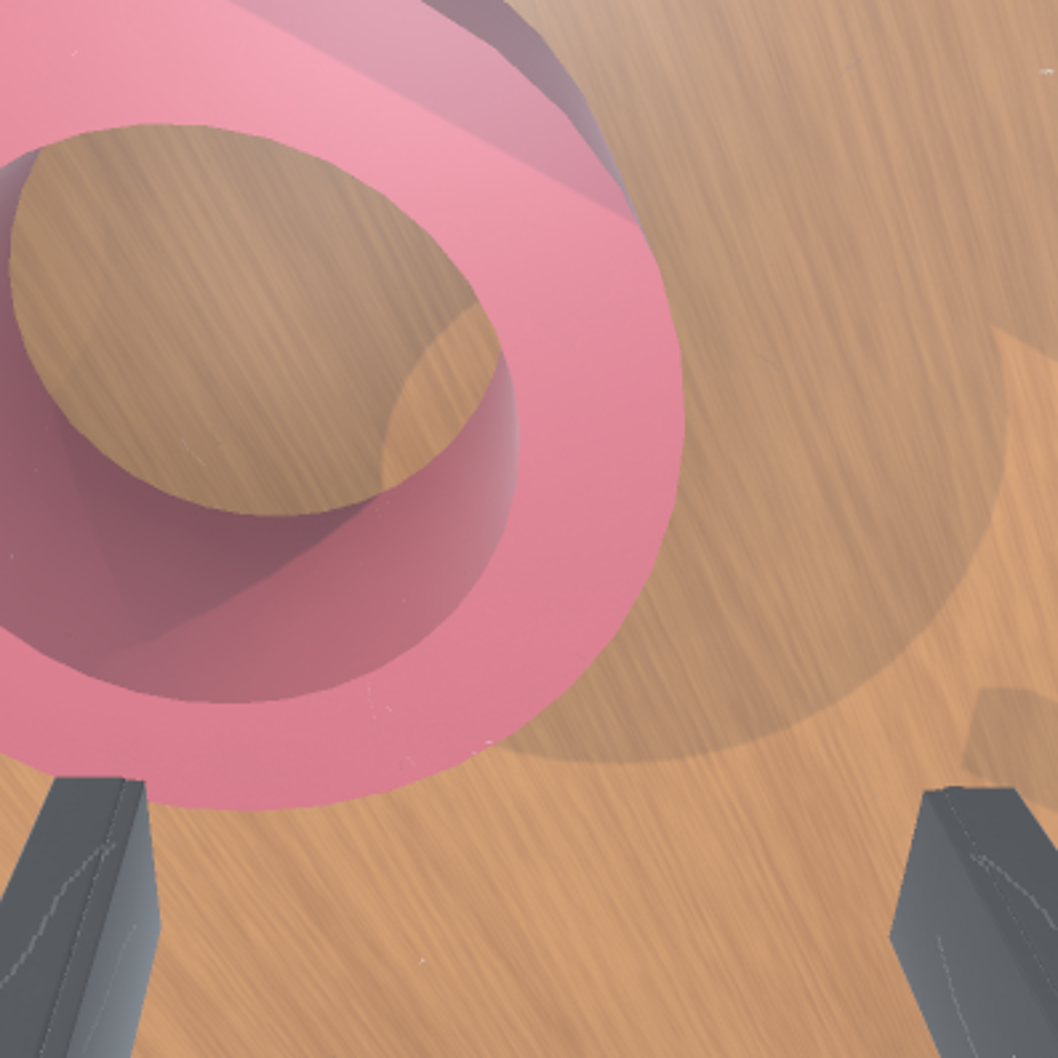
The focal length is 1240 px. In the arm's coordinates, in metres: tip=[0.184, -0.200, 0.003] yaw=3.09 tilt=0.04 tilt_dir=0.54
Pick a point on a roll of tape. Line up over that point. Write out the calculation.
Roll of tape: pixel (113, 568)
Where the gripper would land: (509, 547)
Gap right in the image: about -0.057 m
Gap up in the image: about -0.021 m
Image right, in the arm's axes = (cos(yaw), sin(yaw)) = (cos(3.09), sin(3.09)) = (-0.999, 0.052)
Image up, in the arm's axes = (-sin(yaw), cos(yaw)) = (-0.052, -0.999)
Move = gap right * image right + gap up * image up = -0.057 * (-0.999, 0.052) + (-0.021) * (-0.052, -0.999) = (0.058, 0.018) m
Goal = tip + move = (0.184, -0.200) + (0.058, 0.018) = (0.242, -0.182) m
Distance to move = sqrt(0.058^2 + 0.018^2) = 0.061 m
Already lined up (within 0.02 m)? 0.061 >= 0.02, so no
